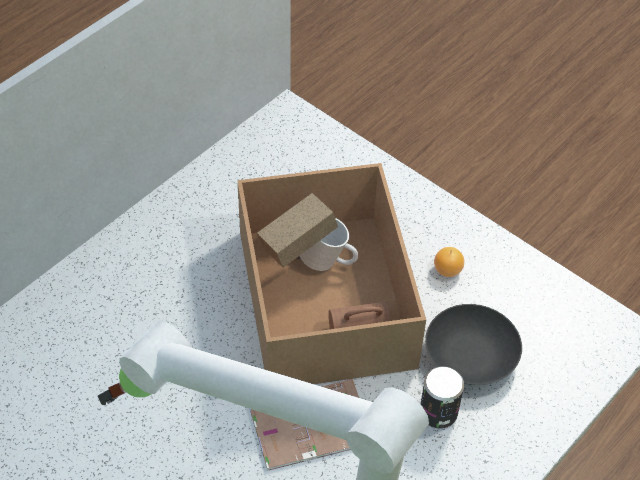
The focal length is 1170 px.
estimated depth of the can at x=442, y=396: 2.15 m
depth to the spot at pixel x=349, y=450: 2.20 m
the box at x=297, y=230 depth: 2.32 m
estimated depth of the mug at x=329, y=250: 2.38 m
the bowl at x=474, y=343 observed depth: 2.35 m
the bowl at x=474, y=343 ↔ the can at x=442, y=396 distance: 0.23 m
